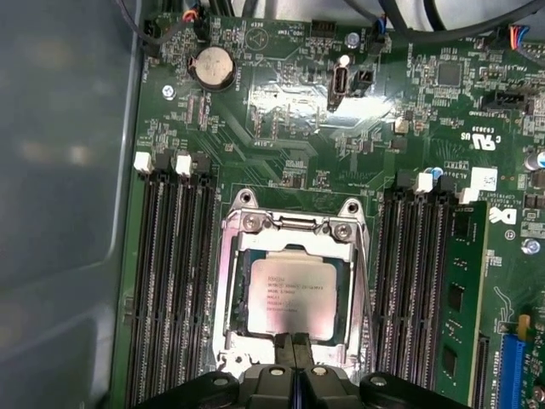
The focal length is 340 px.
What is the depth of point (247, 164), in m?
0.180
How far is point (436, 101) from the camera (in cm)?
17.7
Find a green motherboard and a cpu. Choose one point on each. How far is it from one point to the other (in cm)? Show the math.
Green motherboard: pixel (289, 112), depth ~ 17.9 cm
Cpu: pixel (291, 295), depth ~ 17.0 cm
Difference across the image ~ 9.5 cm
Depth difference = 17.9 - 17.0 = 0.9 cm
Distance = sqrt(difference across the image**2 + depth difference**2) = sqrt(9.5**2 + 0.9**2) = 9.5 cm
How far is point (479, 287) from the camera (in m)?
0.142
